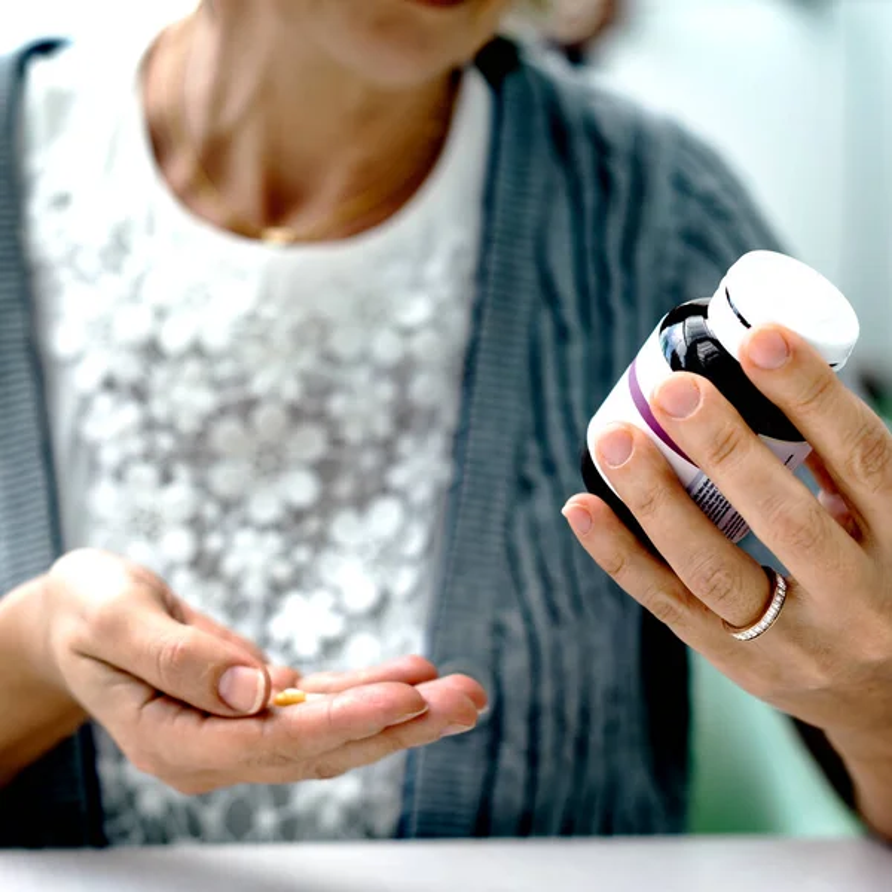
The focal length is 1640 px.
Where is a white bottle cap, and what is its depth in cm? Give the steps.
Position in the image: (782, 305)
Edge pixels: (718, 289), (858, 326)
Span in pixels = √((858 - 718)² + (326 - 289)²) = 145 px
Physical span ≈ 4.2 cm
Depth = focal length · physical span / span in pixels = 1640 · 4.2 / 145 = 47.5 cm
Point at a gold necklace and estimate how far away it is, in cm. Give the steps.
Position in the image: (281, 231)
Edge pixels: (171, 147), (418, 186)
Span in pixels = √((418 - 171)² + (186 - 147)²) = 250 px
Physical span ≈ 11.8 cm
Depth = focal length · physical span / span in pixels = 1640 · 11.8 / 250 = 77.4 cm
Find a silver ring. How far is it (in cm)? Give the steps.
Position in the image: (769, 610)
Edge pixels: (742, 640), (784, 579)
Span in pixels = √((784 - 742)² + (640 - 579)²) = 74 px
Physical span ≈ 2.3 cm
Depth = focal length · physical span / span in pixels = 1640 · 2.3 / 74 = 51.0 cm
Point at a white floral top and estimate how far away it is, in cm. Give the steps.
Position in the image: (251, 415)
Edge pixels: (139, 46), (341, 837)
Span in pixels = √((341 - 139)² + (837 - 46)²) = 816 px
Physical span ≈ 36.4 cm
Depth = focal length · physical span / span in pixels = 1640 · 36.4 / 816 = 73.2 cm
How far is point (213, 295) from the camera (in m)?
0.74
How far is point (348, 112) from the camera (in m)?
0.77
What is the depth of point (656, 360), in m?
0.50
